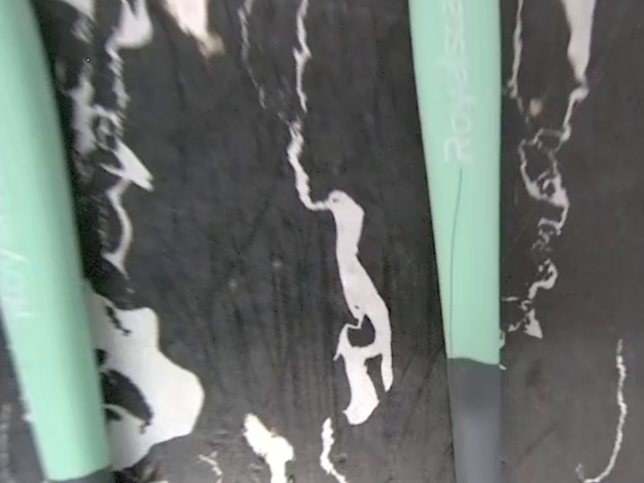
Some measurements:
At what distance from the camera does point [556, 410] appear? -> approximately 13.3 cm
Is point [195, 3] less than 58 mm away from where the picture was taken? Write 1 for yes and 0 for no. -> 0
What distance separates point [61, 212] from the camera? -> approximately 13.8 cm
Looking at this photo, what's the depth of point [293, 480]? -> approximately 14.3 cm
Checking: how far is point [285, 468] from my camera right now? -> approximately 14.4 cm
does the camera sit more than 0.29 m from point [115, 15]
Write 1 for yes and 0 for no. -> 0
